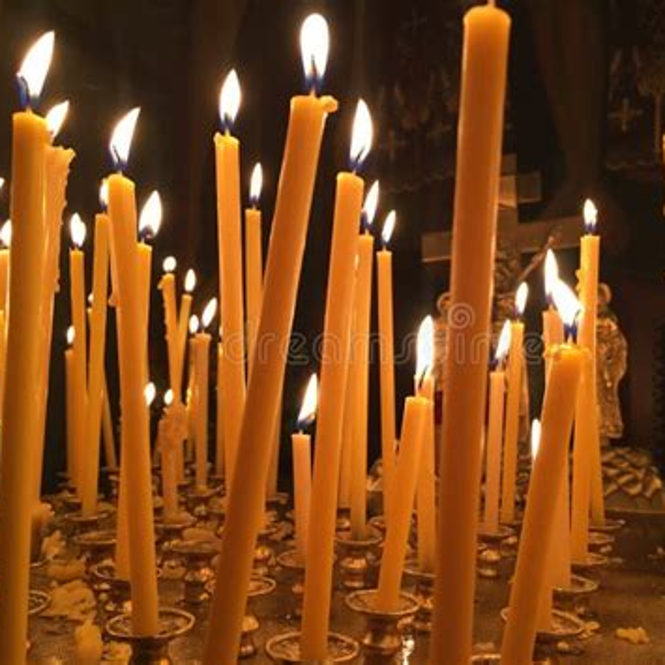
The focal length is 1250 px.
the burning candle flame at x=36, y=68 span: 2.5 cm.
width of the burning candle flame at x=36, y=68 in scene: 0.9 cm.
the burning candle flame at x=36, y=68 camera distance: 41.7 cm.
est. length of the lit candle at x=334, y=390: 19.2 cm.
